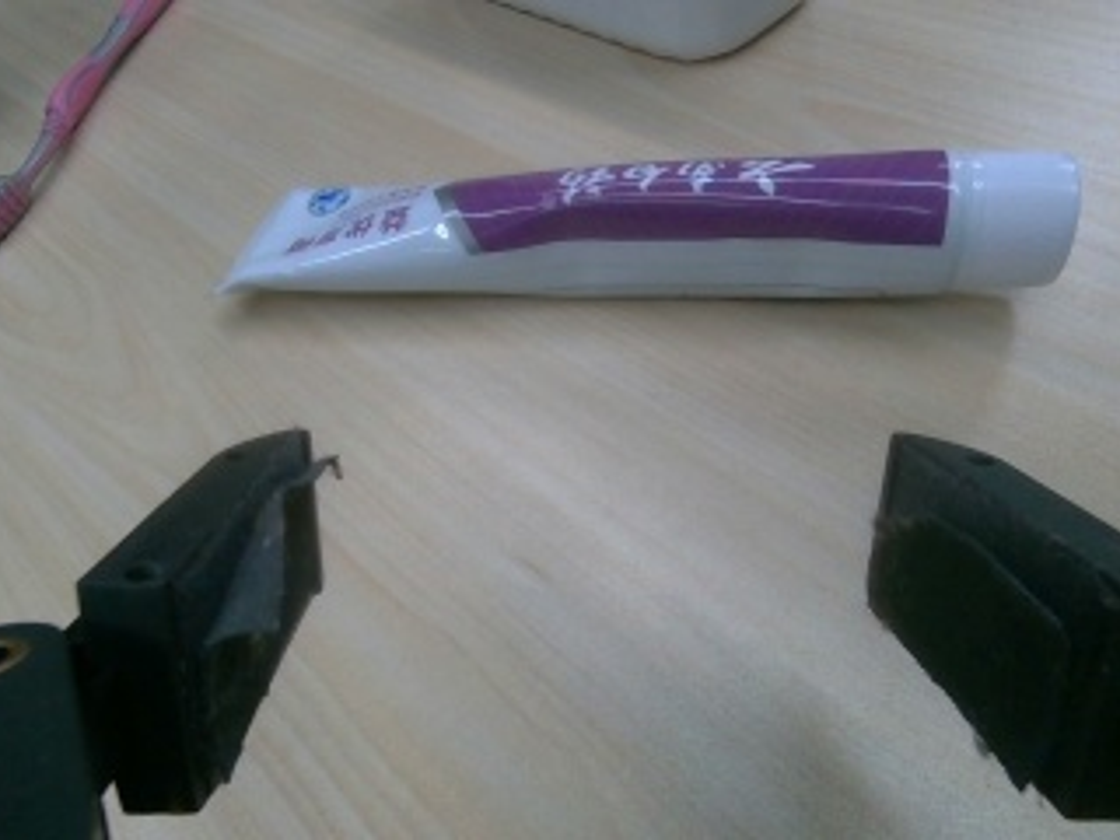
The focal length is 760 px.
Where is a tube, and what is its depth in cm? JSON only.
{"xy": [894, 222], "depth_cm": 15.3}
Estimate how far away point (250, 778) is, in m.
0.139
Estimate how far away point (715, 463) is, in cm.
16.1
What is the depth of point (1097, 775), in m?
0.067
